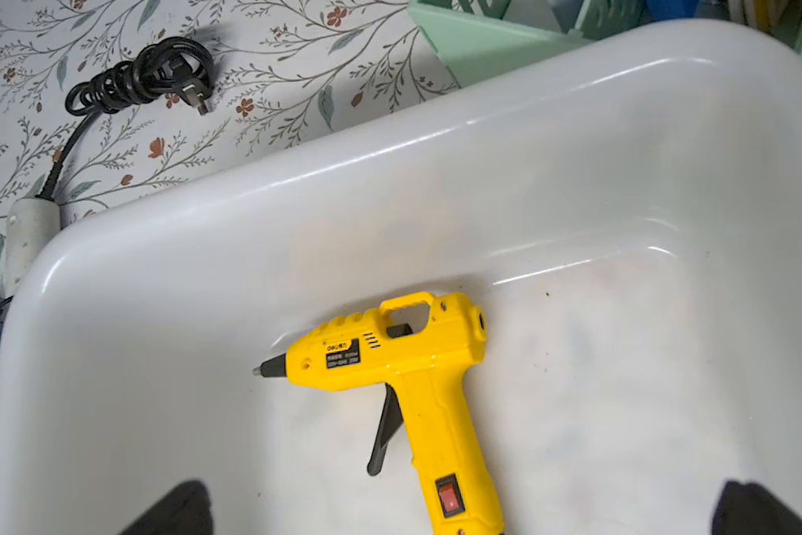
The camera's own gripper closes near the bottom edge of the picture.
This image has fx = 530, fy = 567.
Should the end effector go left or right so it's aligned with the yellow glue gun?
left
Distance from the jaw tips to the yellow glue gun along the approach axis (cm)? A rough figure will do.
approximately 14 cm
